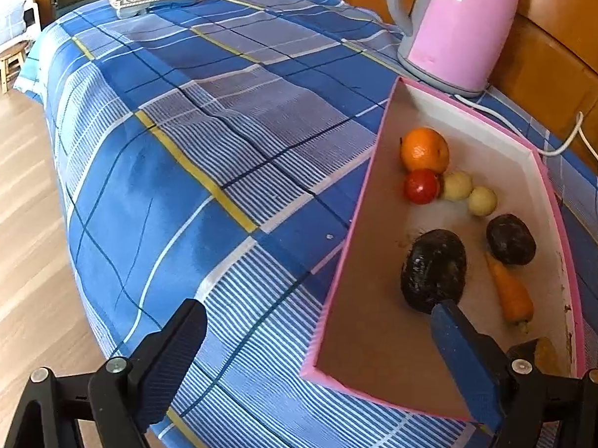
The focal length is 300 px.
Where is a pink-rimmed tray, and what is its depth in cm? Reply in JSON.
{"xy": [373, 350], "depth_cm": 14.6}
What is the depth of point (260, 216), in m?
0.183
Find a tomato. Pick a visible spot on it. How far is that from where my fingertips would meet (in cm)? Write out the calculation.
Where the fingertips would meet: pixel (317, 295), depth ≈ 13.1 cm
Tomato: pixel (423, 187), depth ≈ 20.3 cm
Forward = object depth - fingertip depth = 20.3 - 13.1 = 7.2 cm
Right of the fingertips ≈ 7.4 cm
Down from the fingertips ≈ -5.5 cm
Straight-line distance = sqrt(forward^2 + right^2 + down^2) = sqrt(7.2^2 + 7.4^2 + (-5.5)^2) = 11.7 cm
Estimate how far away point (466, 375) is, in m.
0.076
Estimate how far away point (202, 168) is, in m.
0.195
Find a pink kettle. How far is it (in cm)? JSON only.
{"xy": [456, 29], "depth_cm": 30.7}
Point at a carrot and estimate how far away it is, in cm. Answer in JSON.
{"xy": [513, 296], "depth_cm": 16.7}
